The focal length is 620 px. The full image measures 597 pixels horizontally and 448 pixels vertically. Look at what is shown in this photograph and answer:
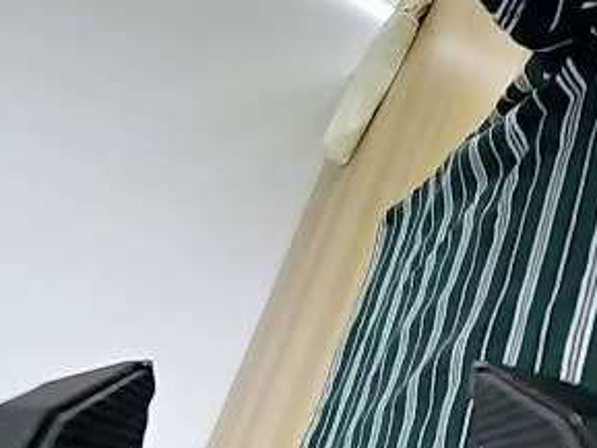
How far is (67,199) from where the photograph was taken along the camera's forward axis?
29.18 inches

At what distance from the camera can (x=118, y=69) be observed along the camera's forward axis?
2.709 feet

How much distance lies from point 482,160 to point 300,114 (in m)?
0.59

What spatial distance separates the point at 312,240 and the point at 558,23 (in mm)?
444

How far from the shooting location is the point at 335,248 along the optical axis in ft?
1.89

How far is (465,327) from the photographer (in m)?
0.26

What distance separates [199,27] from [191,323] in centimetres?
41.1

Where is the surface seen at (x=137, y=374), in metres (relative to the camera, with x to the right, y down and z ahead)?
(-0.024, 0.023, 0.091)

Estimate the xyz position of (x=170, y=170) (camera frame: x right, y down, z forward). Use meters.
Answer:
(-0.162, -0.066, 0.803)

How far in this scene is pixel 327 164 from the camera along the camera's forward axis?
86.9 centimetres

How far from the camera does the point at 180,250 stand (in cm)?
77.1

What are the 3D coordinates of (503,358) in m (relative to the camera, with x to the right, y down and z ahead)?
(0.075, 0.049, 0.223)

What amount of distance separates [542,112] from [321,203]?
0.49m

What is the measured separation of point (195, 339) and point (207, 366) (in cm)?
3.6

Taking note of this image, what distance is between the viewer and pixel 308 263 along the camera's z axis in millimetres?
659

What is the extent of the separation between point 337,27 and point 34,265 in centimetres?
56.3

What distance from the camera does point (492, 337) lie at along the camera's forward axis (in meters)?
0.24

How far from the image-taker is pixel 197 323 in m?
0.75
